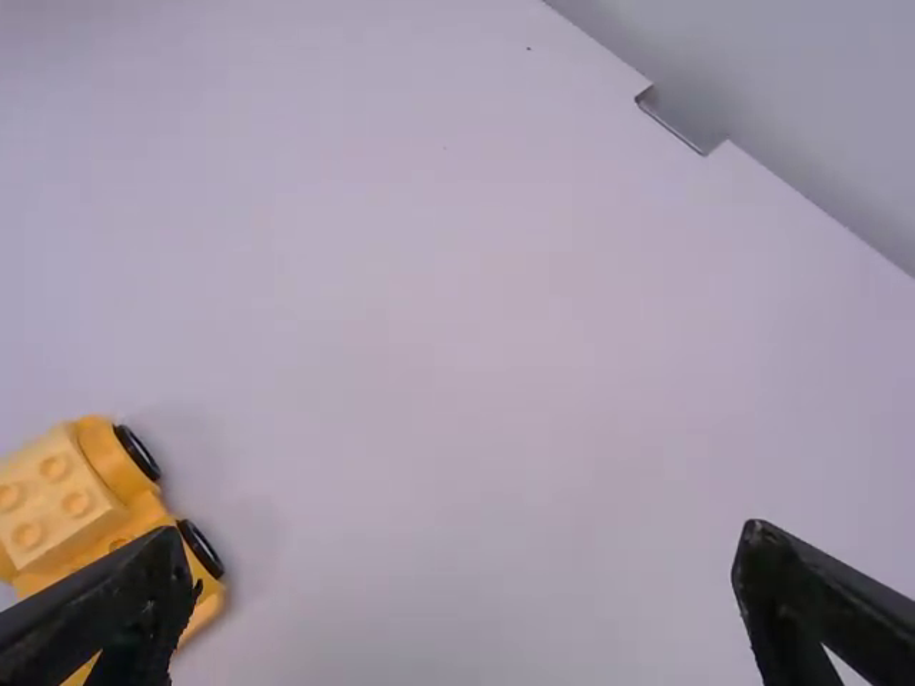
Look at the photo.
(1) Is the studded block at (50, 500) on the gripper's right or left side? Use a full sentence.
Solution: The lateral correction needed for the studded block at (50, 500) is to the left.
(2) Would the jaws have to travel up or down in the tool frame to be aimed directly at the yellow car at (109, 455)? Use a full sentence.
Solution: To aim directly at the yellow car at (109, 455), the end effector must shift, in its own frame, down.
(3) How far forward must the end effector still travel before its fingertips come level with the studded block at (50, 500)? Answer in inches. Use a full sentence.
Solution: The approach depth from the fingertips to the studded block at (50, 500) is about 3.0 in.
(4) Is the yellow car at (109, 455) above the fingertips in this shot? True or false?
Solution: True.
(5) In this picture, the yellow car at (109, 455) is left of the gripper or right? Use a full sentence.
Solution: Horizontally, the yellow car at (109, 455) is offset from the gripper to the left.
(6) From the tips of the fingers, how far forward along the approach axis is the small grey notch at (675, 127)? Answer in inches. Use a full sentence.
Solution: The forward distance from the fingertips along the gripper's axis to the small grey notch at (675, 127) is 13.3 in.
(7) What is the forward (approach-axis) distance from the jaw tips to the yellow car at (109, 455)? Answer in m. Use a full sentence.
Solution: The approach-axis offset between the TCP and the yellow car at (109, 455) is 0.097 m.
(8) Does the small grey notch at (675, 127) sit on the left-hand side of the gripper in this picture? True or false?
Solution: False
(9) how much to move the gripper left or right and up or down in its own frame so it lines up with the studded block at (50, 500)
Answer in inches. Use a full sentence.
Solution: Aligning the claw with the studded block at (50, 500) in the gripper frame takes 5.5 in to the left and 2.2 in down.
